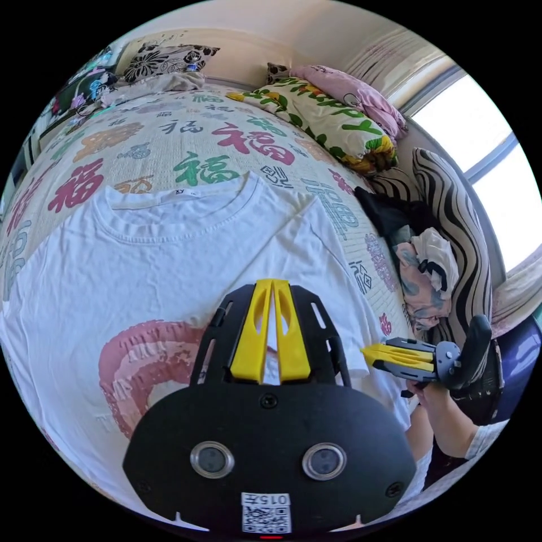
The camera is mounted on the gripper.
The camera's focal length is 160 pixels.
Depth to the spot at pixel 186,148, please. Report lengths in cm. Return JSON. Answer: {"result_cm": 22.5}
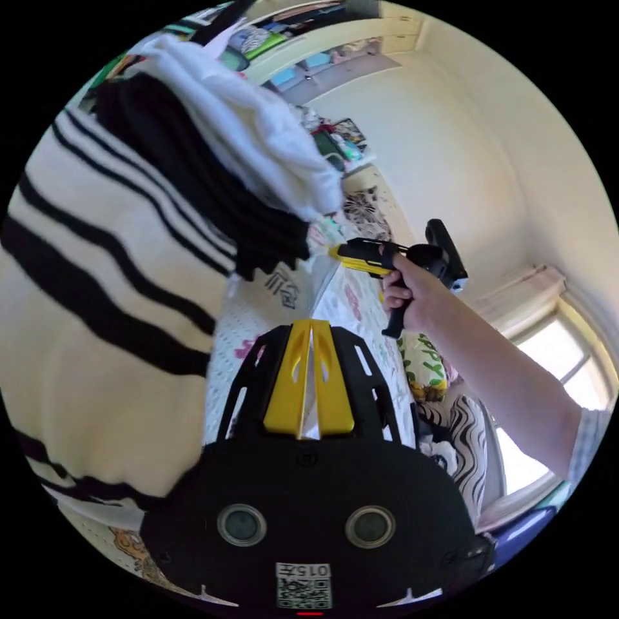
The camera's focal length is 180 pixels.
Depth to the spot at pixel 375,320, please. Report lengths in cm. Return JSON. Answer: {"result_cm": 89.7}
